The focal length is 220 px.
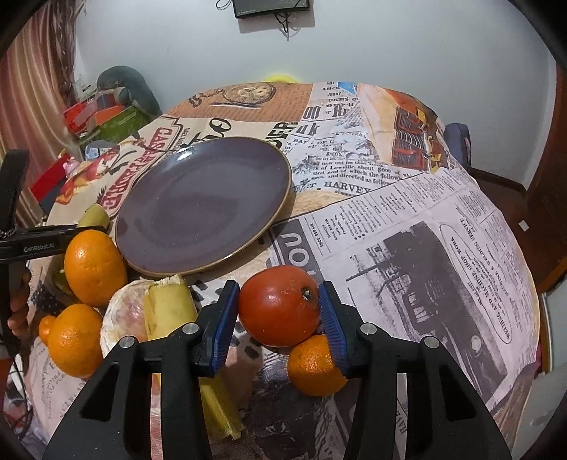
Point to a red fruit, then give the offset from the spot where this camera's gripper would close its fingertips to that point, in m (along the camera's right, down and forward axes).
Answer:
[280,305], offset (0.001, -0.002, -0.027)

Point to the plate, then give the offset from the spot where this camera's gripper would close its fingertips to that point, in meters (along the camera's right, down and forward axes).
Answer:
(201,205), offset (-0.077, -0.066, 0.081)

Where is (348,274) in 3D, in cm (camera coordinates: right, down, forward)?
(5.4, 3.0, 15.6)

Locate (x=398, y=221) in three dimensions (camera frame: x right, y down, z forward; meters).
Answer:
(0.109, -0.012, 0.177)

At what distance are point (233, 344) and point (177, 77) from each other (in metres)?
1.576

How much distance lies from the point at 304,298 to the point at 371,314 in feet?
0.205

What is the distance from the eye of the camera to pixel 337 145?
0.286m

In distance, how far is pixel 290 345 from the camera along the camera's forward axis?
0.111m

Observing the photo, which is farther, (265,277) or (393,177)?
(393,177)

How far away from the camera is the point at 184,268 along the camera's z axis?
0.153 metres

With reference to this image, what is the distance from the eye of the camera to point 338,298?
9.4 cm

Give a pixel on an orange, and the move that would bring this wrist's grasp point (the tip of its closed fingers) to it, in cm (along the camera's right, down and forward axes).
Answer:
(314,367), offset (1.8, 3.2, -3.2)

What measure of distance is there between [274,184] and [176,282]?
0.120 m

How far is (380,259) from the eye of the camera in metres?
0.158

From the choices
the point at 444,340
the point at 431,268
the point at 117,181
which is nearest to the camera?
the point at 444,340

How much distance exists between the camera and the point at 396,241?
165 mm

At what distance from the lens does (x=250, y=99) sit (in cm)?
44.2

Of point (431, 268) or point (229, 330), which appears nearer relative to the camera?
point (229, 330)

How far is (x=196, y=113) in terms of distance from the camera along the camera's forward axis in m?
0.420

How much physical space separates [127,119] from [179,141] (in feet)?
4.138
